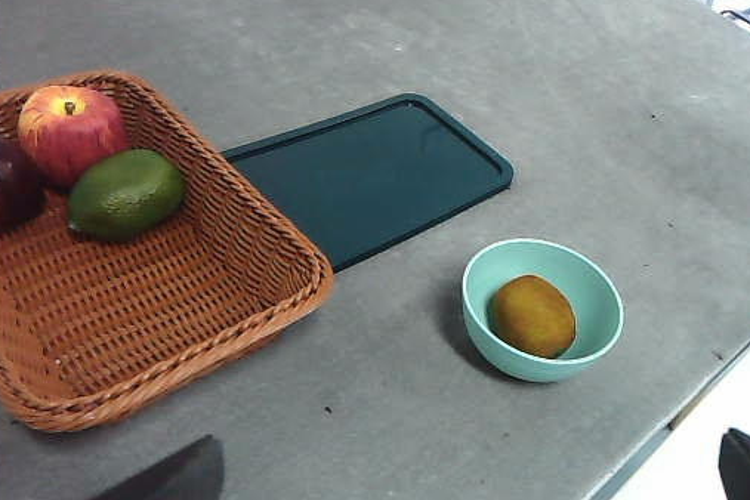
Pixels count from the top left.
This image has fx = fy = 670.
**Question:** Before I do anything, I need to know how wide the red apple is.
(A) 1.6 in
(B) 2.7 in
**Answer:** (B) 2.7 in

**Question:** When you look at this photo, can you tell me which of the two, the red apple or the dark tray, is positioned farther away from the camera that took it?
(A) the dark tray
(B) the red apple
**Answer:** (A) the dark tray

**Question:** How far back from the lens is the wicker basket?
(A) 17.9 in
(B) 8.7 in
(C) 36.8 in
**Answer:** (A) 17.9 in

